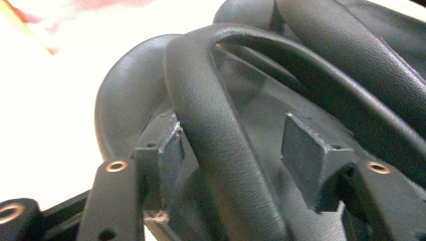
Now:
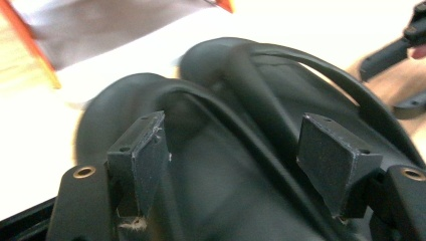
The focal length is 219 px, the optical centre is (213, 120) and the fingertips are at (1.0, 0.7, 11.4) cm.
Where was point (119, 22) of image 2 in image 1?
out of view
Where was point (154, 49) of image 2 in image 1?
[167, 15]
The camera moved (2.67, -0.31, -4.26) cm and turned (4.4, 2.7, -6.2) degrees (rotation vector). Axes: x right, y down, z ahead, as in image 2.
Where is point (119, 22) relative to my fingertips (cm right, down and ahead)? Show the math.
Match in image 1: out of view, so can't triangulate
Depth by eye ≈ 29.2 cm
Right of the camera ≈ -12.7 cm
Down from the camera ≈ -13.2 cm
From the fingertips = (right, down, depth) - fingertips = (-12.7, -13.2, 29.2) - (1.0, 0.7, 11.4) = (-13.7, -13.9, 17.8) cm
Would the fingertips close on that exact spot? no
